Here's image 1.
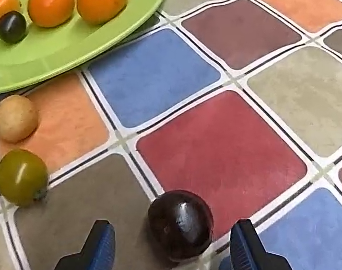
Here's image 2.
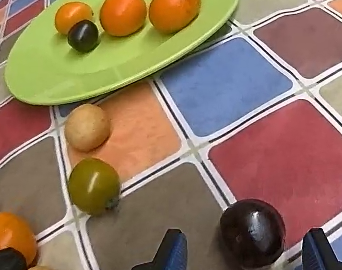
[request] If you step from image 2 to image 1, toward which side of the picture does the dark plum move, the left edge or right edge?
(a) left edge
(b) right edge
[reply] a
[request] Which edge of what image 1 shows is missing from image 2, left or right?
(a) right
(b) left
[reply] a
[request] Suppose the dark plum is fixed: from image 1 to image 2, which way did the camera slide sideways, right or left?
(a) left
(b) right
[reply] a
